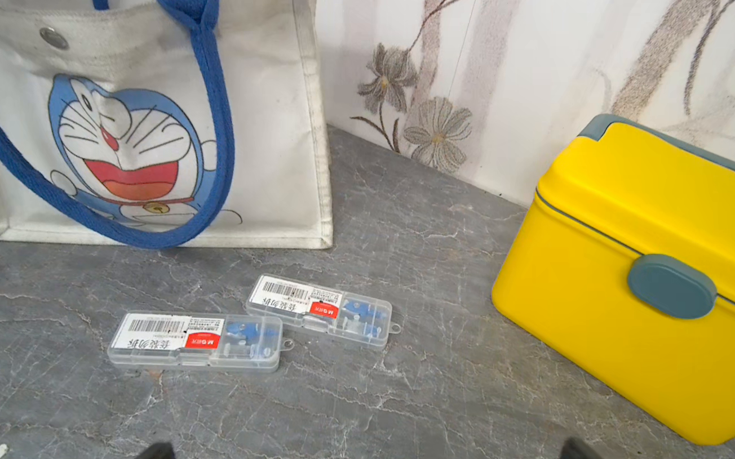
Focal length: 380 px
Of the canvas bag at (140, 98) and pixel (292, 210), the one farther from the camera is pixel (292, 210).
Looking through the camera, pixel (436, 155) is about 57.1 centimetres away.
The camera sees pixel (333, 332) at a depth of 31.9 centimetres.
Seen from the camera, pixel (270, 96) lies at a depth of 29.9 centimetres.
The picture puts pixel (309, 26) at a depth of 28.1 centimetres.
